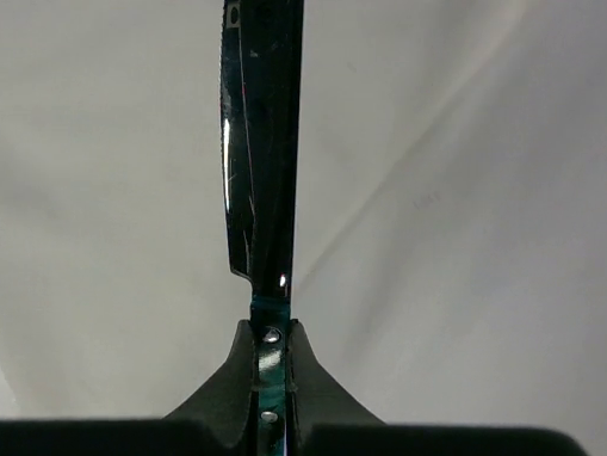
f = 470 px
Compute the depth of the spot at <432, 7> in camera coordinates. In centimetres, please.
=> Around 23.1 centimetres
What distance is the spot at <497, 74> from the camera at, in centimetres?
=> Around 24.3 centimetres
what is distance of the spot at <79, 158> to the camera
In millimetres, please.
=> Around 257 millimetres
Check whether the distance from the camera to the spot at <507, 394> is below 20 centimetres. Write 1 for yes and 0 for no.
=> 0
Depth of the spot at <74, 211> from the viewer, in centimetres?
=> Around 26.9 centimetres
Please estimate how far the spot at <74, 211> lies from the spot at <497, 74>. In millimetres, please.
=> Around 245 millimetres
